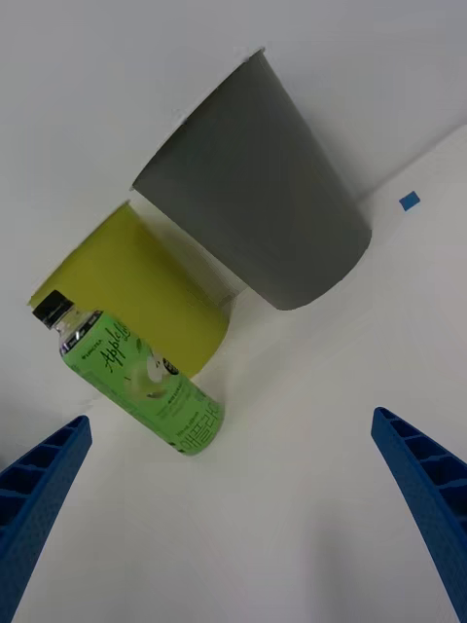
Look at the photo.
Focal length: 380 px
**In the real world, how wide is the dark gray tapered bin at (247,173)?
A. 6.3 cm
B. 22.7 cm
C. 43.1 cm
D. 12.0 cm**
B. 22.7 cm

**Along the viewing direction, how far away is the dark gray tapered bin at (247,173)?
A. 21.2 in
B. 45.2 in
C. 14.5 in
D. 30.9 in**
C. 14.5 in

